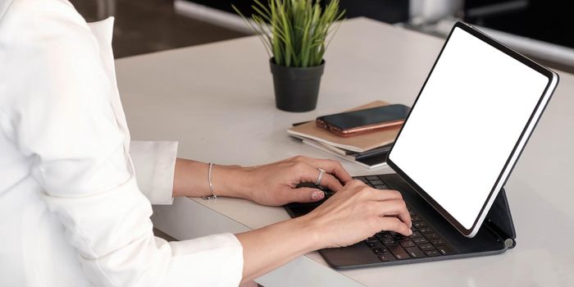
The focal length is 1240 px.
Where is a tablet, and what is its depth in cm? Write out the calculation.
Location: (471, 125)
Edges: (438, 211), (502, 45)
Span in the image = √((502 − 438)² + (211 − 45)²) = 178 px
True span ≈ 22.3 cm
Depth = focal length × true span ÷ span in the image = 1240 × 22.3 ÷ 178 = 155.3 cm
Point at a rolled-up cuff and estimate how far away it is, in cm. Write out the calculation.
Location: (155, 169)
Edges: (149, 141), (161, 203)
Span in the image = √((161 − 149)² + (203 − 141)²) = 63 px
True span ≈ 8.6 cm
Depth = focal length × true span ÷ span in the image = 1240 × 8.6 ÷ 63 = 169.3 cm
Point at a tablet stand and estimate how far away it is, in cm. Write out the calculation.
Location: (502, 220)
Edges: (498, 193), (507, 248)
Span in the image = √((507 − 498)² + (248 − 193)²) = 56 px
True span ≈ 6.8 cm
Depth = focal length × true span ÷ span in the image = 1240 × 6.8 ÷ 56 = 150.6 cm
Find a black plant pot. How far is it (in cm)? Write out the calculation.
Location: (296, 86)
Edges: (275, 87), (320, 84)
Span in the image = √((320 − 275)² + (87 − 84)²) = 45 px
True span ≈ 7.2 cm
Depth = focal length × true span ÷ span in the image = 1240 × 7.2 ÷ 45 = 198.4 cm
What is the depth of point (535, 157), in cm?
182.2
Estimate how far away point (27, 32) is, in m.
1.321
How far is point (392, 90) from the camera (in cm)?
211.5
